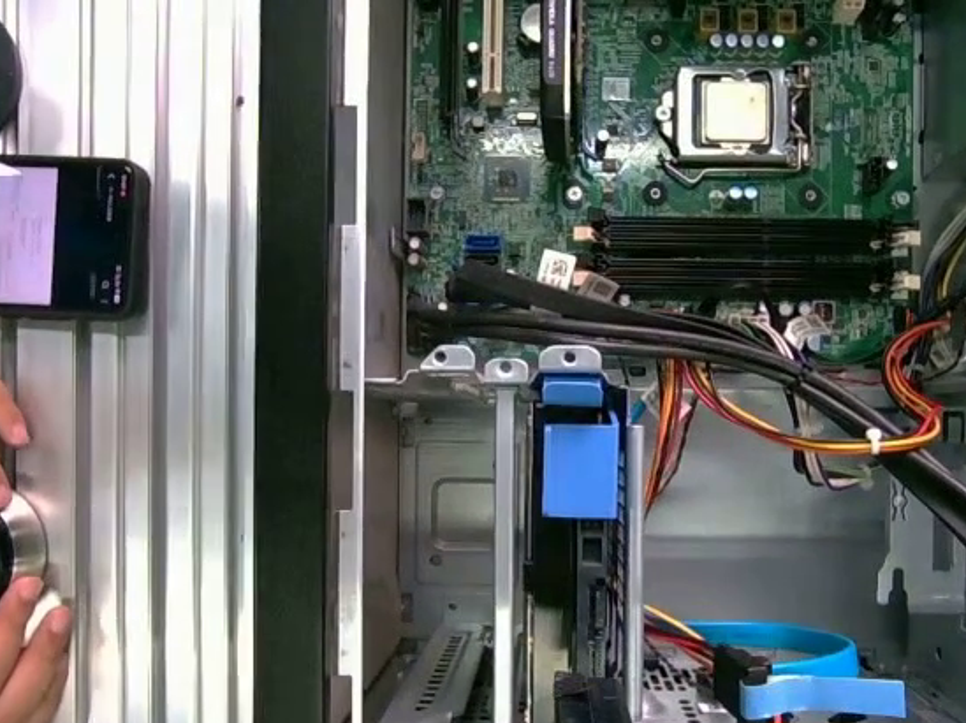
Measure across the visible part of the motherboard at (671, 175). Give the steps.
Actual span: about 24.7 cm
Edge pixels: (407, 175), (914, 175)
Span in pixels = 914 - 407 = 507 px
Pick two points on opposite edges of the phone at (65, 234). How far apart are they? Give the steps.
Actual span: about 8.0 cm
Edge pixels: (63, 317), (68, 157)
Span in pixels = sqrt((68 - 63)^2 + (317 - 157)^2) = 160 px
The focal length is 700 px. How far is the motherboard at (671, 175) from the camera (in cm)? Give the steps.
Depth = focal length * actual span / span in pixels = 700 * 24.7 / 507 = 34.1 cm
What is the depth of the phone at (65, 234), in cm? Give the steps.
Depth = focal length * actual span / span in pixels = 700 * 8.0 / 160 = 35.0 cm
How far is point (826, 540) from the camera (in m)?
0.353
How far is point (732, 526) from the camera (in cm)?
35.3
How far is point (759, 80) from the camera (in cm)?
33.3
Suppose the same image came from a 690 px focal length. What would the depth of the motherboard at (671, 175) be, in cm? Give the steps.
Depth = focal length * actual span / span in pixels = 690 * 24.7 / 507 = 33.6 cm
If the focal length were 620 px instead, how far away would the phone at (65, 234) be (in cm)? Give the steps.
Depth = focal length * actual span / span in pixels = 620 * 8.0 / 160 = 31.0 cm
